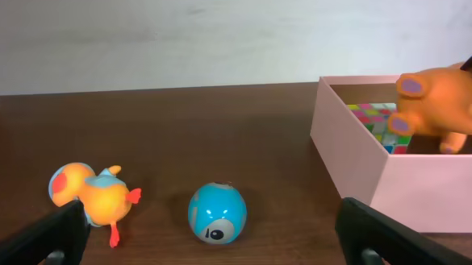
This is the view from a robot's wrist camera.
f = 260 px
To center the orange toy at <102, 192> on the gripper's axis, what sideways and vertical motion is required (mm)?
left 118 mm; down 115 mm
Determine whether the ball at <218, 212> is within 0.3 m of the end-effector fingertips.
yep
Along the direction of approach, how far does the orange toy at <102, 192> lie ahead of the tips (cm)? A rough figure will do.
roughly 14 cm
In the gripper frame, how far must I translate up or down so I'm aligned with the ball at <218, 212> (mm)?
down 110 mm
